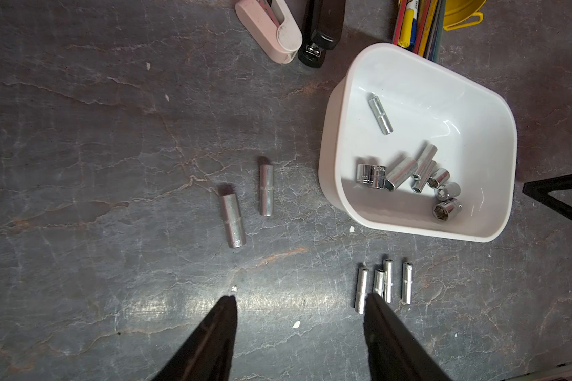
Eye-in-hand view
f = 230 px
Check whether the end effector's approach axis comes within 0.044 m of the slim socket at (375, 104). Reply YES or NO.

NO

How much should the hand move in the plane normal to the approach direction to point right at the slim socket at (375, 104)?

9.3 cm right, then 3.6 cm up

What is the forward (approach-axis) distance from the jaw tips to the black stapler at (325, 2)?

20.4 cm

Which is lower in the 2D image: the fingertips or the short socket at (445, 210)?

the fingertips

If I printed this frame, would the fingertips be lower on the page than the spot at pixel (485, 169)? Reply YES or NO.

YES

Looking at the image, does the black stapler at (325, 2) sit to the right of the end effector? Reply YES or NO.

YES

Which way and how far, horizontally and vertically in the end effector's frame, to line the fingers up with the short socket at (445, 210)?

19.6 cm right, then 8.9 cm down

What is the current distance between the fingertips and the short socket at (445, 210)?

28.8 cm

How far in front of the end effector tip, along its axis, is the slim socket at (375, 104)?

22.5 cm

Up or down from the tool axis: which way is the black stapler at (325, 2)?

up

